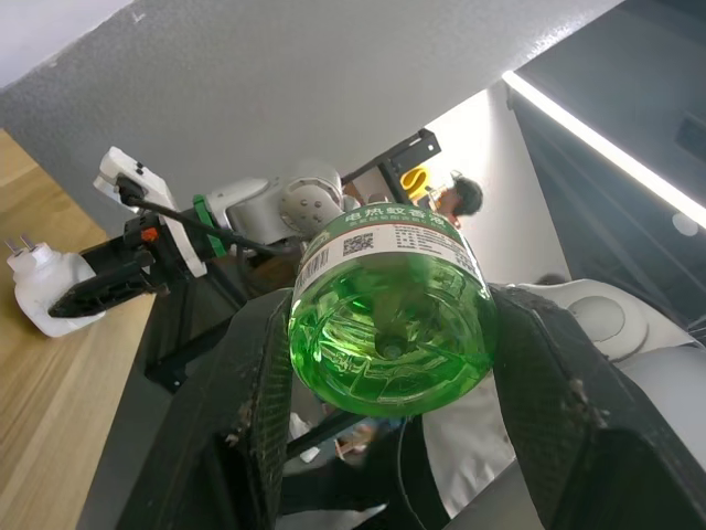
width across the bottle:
0.040 m
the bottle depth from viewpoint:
0.089 m
